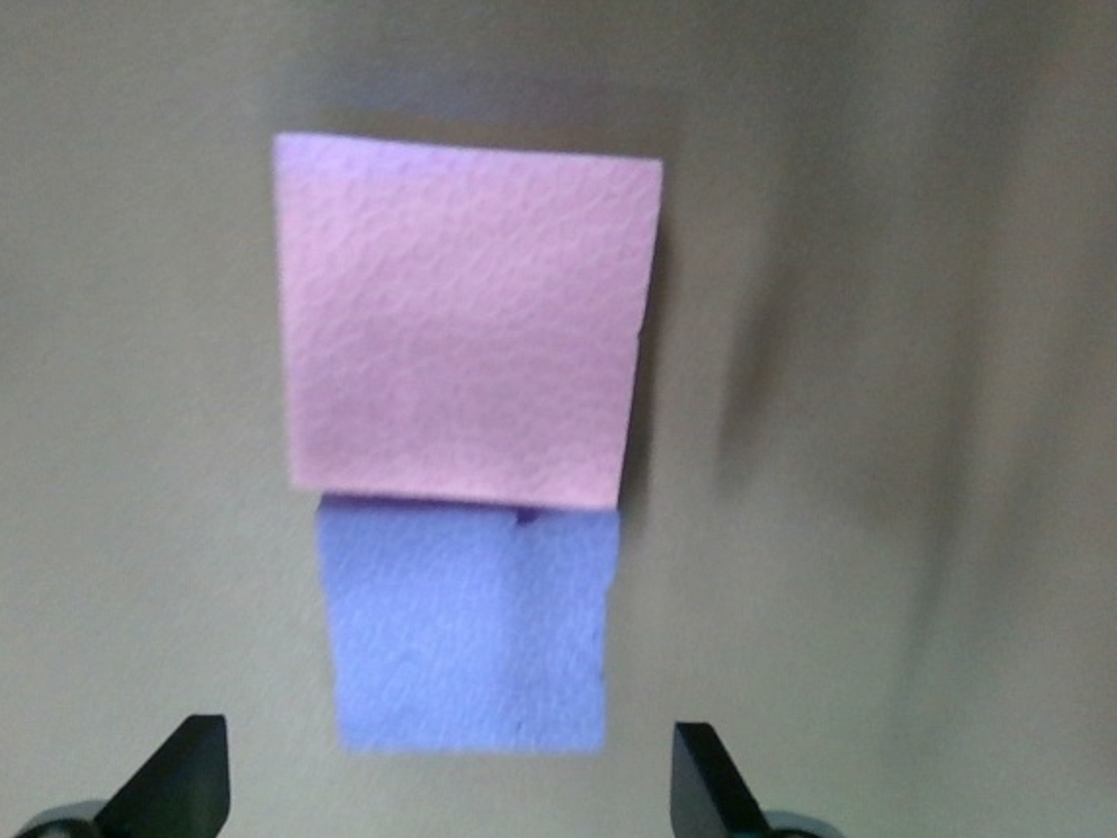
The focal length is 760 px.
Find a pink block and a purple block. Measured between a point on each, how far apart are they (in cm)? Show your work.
Pink block: at (464, 322), depth ~ 12.5 cm
Purple block: at (470, 624), depth ~ 16.1 cm
Gap across the image ~ 5.7 cm
Depth gap = 16.1 - 12.5 = 3.6 cm
Total distance = sqrt(gap across the image**2 + depth gap**2) = sqrt(5.7**2 + 3.6**2) = 6.7 cm
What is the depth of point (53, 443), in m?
0.200
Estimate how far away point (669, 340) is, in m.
0.187
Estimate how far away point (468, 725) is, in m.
0.174
